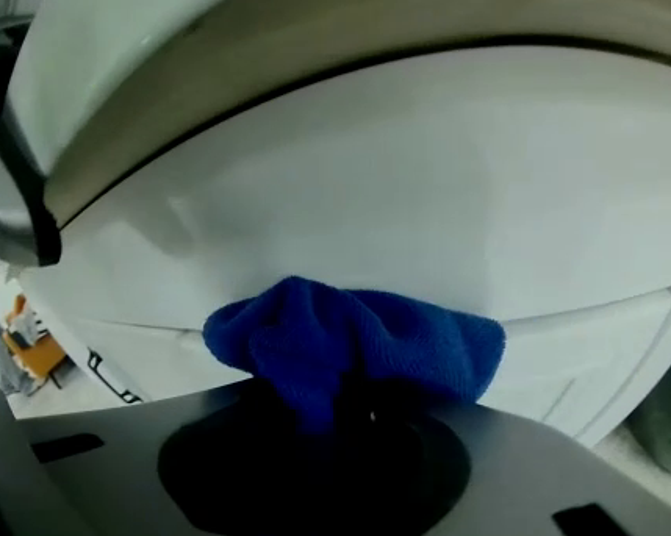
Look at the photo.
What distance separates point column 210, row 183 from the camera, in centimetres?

about 8.6 centimetres

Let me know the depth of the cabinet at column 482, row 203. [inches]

about 2.7 inches

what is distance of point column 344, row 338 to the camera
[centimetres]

about 9.3 centimetres

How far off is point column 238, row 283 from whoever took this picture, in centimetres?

about 11.0 centimetres

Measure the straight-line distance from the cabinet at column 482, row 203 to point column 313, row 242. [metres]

about 0.061 metres

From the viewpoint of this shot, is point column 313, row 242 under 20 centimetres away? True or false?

true

